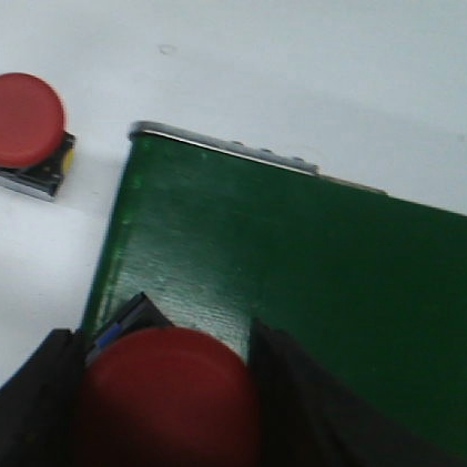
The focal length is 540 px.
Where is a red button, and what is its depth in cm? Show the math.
Location: (16, 111)
Endpoints: (15, 73), (15, 166)
Span in the image = 166 − 73 = 93 px
Physical span ≈ 3.7 cm
Distance = focal length × physical span ÷ span in the image = 540 × 3.7 ÷ 93 = 21.5 cm
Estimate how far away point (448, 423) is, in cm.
22.6
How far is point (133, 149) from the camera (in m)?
0.23
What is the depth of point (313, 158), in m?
0.31
